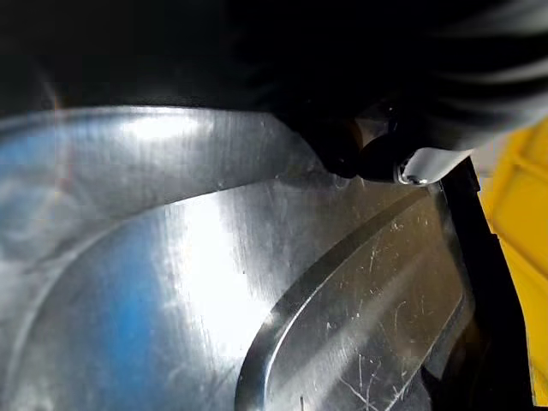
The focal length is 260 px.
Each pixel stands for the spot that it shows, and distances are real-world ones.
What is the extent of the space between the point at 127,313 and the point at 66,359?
16mm

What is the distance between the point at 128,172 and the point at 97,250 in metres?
0.03

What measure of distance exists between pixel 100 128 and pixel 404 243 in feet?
0.43

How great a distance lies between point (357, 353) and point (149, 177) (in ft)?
0.34

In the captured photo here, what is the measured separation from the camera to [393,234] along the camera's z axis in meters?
0.12

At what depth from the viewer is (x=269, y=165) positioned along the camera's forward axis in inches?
4.30

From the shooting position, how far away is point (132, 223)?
0.253 feet

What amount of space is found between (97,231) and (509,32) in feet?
0.32

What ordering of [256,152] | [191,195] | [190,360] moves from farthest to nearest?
[256,152] > [191,195] > [190,360]

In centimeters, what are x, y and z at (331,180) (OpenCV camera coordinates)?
(2.0, -1.3, 10.6)

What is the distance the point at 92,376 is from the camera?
0.206ft

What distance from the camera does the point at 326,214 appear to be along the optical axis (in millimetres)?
99

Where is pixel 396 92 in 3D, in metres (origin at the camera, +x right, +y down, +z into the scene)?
(0.030, -0.032, 0.069)

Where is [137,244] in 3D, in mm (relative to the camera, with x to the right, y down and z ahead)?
(-43, 9, 76)

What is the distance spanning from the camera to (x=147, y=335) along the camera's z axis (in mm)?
64

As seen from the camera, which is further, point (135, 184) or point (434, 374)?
point (434, 374)

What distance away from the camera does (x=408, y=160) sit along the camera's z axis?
0.06 meters

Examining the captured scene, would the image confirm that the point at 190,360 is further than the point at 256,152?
No

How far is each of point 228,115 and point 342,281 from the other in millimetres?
88

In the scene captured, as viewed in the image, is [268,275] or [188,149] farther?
[188,149]

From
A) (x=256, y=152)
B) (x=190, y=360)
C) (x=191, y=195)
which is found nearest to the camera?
(x=190, y=360)

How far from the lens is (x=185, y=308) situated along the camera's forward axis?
7.0 centimetres

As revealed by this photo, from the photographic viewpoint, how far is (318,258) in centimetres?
9.9
